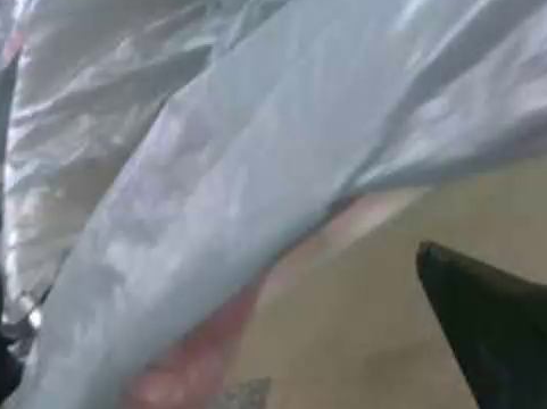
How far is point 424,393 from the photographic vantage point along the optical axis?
1.631 ft

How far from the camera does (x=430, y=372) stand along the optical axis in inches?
19.74

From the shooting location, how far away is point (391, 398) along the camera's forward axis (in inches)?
20.19

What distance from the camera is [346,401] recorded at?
0.54m

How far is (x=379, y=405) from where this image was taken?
51.7cm
